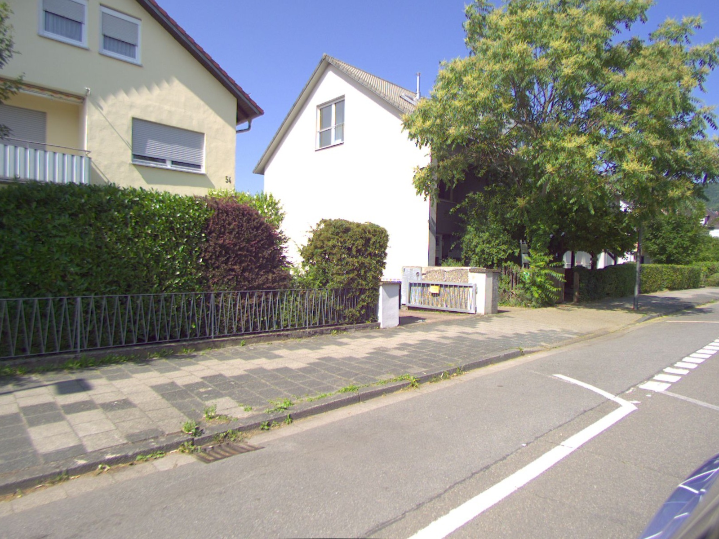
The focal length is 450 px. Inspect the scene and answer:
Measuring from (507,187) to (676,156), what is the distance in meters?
8.03

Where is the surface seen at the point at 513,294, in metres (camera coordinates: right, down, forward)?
(5.33, 0.85, 15.84)

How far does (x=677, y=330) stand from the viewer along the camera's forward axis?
1122 cm

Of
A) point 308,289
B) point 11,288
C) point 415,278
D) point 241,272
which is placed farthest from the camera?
point 415,278

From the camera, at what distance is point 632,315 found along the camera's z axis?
45.4 ft

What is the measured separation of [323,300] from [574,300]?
12734 millimetres

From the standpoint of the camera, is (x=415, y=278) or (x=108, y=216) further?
(x=415, y=278)

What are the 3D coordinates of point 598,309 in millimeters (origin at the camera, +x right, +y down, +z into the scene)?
(7673, 1231, 14885)

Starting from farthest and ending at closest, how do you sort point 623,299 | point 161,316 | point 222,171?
1. point 623,299
2. point 222,171
3. point 161,316

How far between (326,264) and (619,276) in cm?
1628

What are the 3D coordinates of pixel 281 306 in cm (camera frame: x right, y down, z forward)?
(-149, 67, 841)

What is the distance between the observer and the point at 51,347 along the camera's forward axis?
19.0 feet

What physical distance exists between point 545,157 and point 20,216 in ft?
41.5

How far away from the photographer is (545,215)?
1575cm

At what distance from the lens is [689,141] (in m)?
13.8

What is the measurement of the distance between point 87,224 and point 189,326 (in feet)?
6.85

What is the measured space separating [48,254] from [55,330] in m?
0.99

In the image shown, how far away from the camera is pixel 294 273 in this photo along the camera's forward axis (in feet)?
28.3

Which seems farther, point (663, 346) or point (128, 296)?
point (663, 346)

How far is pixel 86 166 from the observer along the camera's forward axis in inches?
464

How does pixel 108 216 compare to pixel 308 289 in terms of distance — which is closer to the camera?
pixel 108 216

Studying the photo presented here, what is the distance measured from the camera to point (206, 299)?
7.26 m

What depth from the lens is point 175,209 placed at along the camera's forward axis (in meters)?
7.00
